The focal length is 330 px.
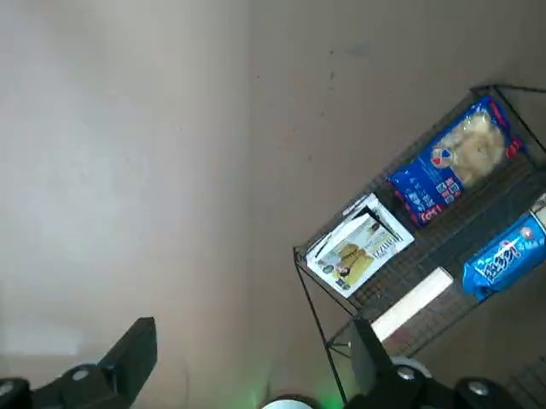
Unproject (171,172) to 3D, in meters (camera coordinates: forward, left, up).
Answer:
(0.578, 0.179, 0.059)

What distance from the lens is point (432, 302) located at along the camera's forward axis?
0.40 meters

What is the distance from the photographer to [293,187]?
57.7 centimetres

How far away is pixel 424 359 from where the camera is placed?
656mm

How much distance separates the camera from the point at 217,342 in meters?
0.66

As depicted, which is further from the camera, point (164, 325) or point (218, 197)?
point (164, 325)

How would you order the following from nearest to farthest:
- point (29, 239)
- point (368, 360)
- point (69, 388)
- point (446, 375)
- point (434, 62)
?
1. point (69, 388)
2. point (368, 360)
3. point (434, 62)
4. point (29, 239)
5. point (446, 375)

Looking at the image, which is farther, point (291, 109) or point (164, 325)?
point (164, 325)

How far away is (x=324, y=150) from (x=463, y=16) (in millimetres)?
288

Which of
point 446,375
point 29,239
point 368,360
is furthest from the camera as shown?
point 446,375

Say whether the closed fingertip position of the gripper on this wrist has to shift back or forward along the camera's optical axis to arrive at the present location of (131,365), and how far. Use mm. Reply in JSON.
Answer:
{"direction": "back", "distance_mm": 41}

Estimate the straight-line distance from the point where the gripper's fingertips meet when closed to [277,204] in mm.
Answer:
435

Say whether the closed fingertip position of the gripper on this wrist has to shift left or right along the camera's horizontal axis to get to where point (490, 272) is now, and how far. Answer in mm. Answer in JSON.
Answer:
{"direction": "right", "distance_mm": 262}

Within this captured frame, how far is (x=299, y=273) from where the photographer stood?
61.6 cm

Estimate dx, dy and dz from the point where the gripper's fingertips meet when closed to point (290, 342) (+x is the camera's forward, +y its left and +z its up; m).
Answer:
(0.500, -0.041, -0.217)

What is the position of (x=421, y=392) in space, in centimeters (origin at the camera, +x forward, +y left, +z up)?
(8.9, -4.0, -5.1)

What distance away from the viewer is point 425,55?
1.692ft

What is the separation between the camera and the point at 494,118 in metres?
0.49

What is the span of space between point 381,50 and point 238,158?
0.940 feet

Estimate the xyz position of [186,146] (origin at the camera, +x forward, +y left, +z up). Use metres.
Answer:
(0.565, 0.150, 0.101)

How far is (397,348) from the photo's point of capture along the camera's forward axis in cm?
45.9

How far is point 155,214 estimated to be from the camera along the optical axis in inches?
23.58

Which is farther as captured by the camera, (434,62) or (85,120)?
(85,120)

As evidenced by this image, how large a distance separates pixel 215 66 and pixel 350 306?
490mm

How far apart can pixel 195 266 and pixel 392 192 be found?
0.38 metres

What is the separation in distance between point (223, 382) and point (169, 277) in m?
0.26

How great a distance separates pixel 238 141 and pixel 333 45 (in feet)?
0.70
